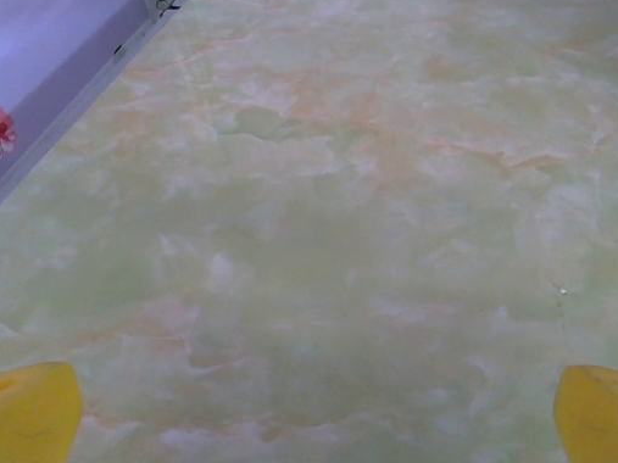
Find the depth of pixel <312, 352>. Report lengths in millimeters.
Somewhere near 179 mm.
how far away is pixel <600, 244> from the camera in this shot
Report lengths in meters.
It's roughly 0.196 m from the lens.
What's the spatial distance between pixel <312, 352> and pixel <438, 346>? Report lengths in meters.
Looks like 0.046 m.
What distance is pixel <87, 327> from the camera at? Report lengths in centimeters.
19.6 cm.
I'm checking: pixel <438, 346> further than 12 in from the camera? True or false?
false
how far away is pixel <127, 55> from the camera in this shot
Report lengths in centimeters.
36.2 cm or so.
